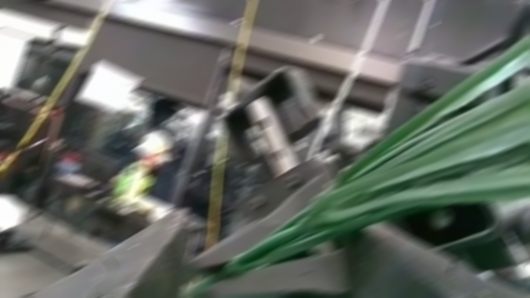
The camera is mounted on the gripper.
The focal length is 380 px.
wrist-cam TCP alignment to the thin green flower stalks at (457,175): 3.9 cm to the right; 2.6 cm up
